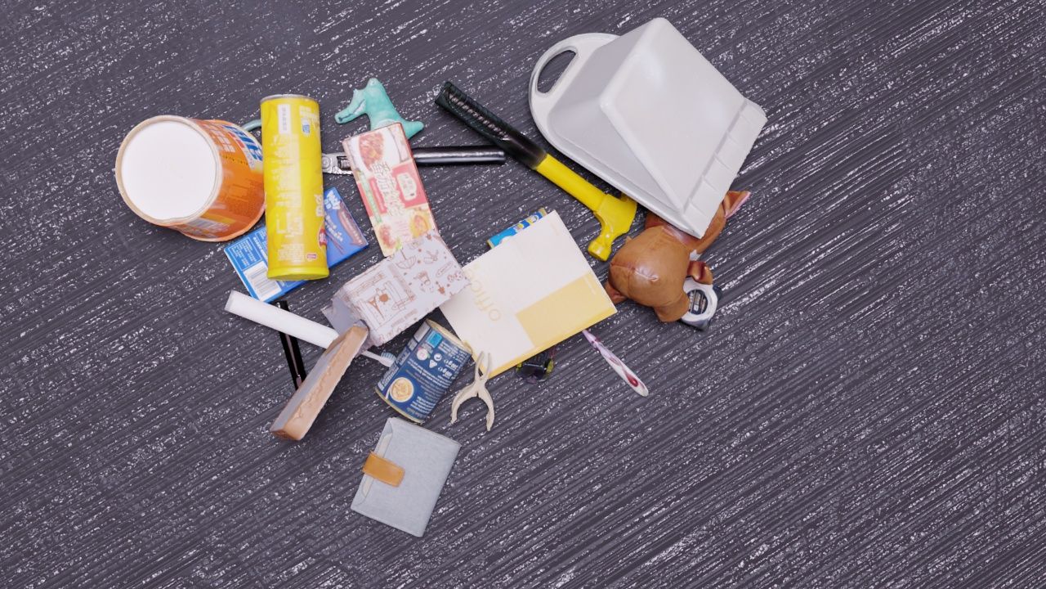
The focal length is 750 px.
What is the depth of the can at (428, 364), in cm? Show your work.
Edges: (451, 333), (394, 409)
Actual size parallel to the image plane ~ 12.0 cm
Size in the image = sqrt((451 - 394)**2 + (409 - 333)**2) = 95 px
Depth = focal length * actual size / size in the image = 750 * 12.0 / 95 = 94.7 cm
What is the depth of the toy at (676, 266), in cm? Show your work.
Edges: (728, 191), (689, 325)
Actual size parallel to the image plane ~ 17.9 cm
Size in the image = sqrt((728 - 689)**2 + (325 - 191)**2) = 140 px
Depth = focal length * actual size / size in the image = 750 * 17.9 / 140 = 95.9 cm
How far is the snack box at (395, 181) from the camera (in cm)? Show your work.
Edges: (370, 130), (409, 243)
Actual size parallel to the image plane ~ 14.8 cm
Size in the image = sqrt((409 - 370)**2 + (243 - 130)**2) = 120 px
Depth = focal length * actual size / size in the image = 750 * 14.8 / 120 = 92.5 cm
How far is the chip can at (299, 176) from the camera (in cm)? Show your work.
Edges: (290, 94), (298, 280)
Actual size parallel to the image plane ~ 22.1 cm
Size in the image = sqrt((298 - 290)**2 + (280 - 94)**2) = 186 px
Depth = focal length * actual size / size in the image = 750 * 22.1 / 186 = 89.1 cm
